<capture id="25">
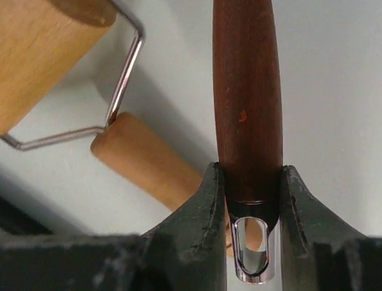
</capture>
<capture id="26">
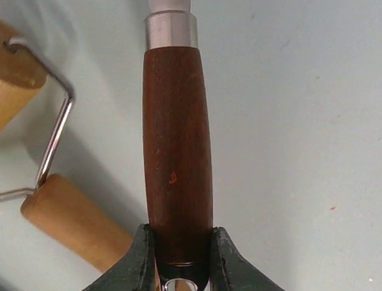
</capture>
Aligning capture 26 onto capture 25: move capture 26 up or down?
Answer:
up
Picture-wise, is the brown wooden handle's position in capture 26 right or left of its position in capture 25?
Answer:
left
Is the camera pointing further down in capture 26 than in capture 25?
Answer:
no
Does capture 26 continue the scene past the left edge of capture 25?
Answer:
no
